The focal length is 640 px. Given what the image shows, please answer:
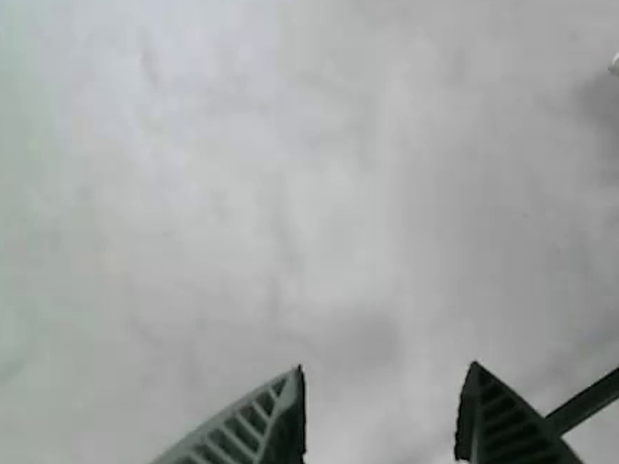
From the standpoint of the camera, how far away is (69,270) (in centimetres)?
14.1

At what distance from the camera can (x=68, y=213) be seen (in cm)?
14.0

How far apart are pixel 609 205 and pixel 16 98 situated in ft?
0.405

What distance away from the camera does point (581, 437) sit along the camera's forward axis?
0.130 metres

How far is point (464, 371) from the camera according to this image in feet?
0.431

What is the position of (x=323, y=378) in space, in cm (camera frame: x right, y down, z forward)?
(0.3, 3.1, 13.6)

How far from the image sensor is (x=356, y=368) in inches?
5.32

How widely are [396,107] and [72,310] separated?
0.269 ft

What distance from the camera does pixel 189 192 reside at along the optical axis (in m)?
0.136

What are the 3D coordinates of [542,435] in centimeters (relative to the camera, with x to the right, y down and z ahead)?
(3.9, 3.4, 10.5)

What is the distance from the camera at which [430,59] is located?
0.128 meters

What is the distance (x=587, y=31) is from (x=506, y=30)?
1.5cm

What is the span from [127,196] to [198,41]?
0.035m

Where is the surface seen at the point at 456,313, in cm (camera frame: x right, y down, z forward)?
(3.0, 1.7, 13.1)

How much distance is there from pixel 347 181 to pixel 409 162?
1.3cm

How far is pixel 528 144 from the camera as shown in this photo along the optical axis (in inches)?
4.99

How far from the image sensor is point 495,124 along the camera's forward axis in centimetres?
12.7
